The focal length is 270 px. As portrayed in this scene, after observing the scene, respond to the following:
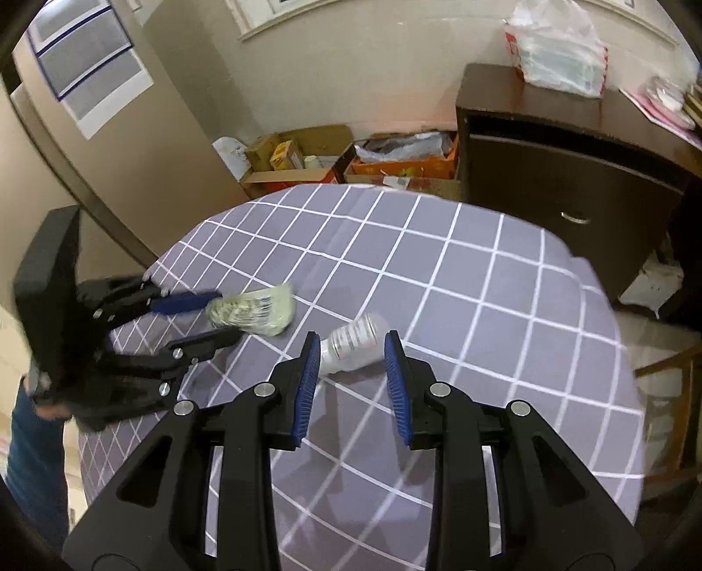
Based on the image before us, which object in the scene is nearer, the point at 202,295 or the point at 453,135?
the point at 202,295

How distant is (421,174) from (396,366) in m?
0.808

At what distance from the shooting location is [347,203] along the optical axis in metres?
0.227

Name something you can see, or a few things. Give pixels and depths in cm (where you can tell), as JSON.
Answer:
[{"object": "dark wooden cabinet", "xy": [570, 167], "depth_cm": 36.6}, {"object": "white plastic bag", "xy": [557, 48]}, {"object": "blue sleeve", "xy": [31, 439]}, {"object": "small white plastic bottle", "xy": [355, 343], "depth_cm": 13.1}, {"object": "wooden chair", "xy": [686, 410]}]

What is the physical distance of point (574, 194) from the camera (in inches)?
16.10

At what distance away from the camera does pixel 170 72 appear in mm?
949

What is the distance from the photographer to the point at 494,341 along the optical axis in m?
0.130

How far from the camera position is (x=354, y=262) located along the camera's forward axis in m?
0.190

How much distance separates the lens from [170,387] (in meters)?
0.123

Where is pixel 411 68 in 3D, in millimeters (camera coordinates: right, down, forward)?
(196, -673, 700)

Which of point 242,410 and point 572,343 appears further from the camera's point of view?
point 572,343

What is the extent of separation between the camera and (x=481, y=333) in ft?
0.445

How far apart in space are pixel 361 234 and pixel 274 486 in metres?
0.183

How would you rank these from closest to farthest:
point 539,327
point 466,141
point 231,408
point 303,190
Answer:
point 231,408 → point 539,327 → point 303,190 → point 466,141

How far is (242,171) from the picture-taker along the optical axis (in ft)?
3.720

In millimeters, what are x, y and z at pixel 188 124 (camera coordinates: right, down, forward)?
(-573, -515, 719)

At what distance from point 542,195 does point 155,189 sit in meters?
1.071

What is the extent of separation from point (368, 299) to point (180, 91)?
171.5 cm
